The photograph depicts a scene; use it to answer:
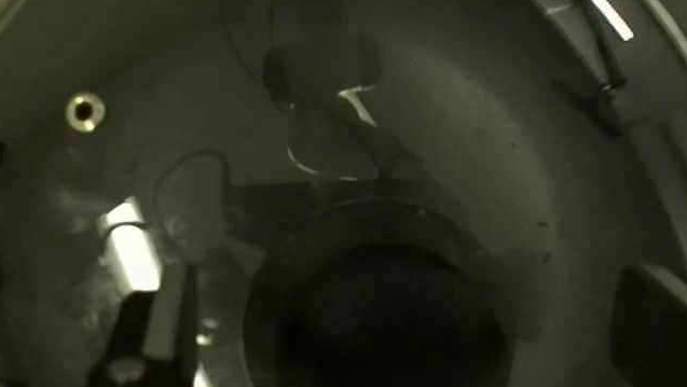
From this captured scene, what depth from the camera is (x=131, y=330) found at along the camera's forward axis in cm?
13.0

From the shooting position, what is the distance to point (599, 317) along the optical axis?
0.288m

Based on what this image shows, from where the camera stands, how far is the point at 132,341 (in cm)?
12.7

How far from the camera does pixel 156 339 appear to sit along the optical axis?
0.410 ft

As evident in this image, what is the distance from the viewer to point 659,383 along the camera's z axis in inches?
6.02

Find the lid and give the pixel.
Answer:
(371, 109)
